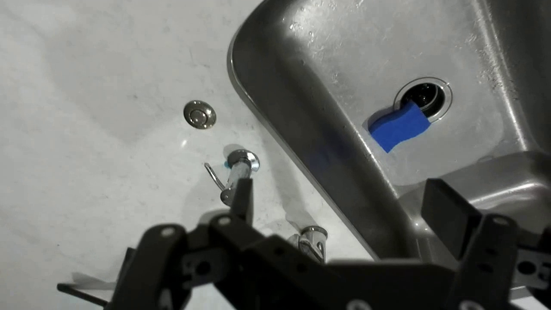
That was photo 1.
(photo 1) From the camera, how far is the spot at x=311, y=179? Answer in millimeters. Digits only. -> 518
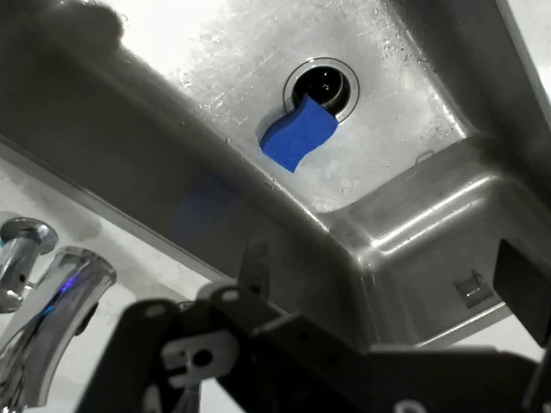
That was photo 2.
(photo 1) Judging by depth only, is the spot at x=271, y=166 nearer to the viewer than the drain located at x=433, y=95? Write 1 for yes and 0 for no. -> 1
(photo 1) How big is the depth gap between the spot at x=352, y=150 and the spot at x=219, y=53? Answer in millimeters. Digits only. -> 333
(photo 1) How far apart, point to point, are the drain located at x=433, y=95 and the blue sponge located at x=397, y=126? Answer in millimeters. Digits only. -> 97
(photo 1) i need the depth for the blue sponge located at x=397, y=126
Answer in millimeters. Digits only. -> 689
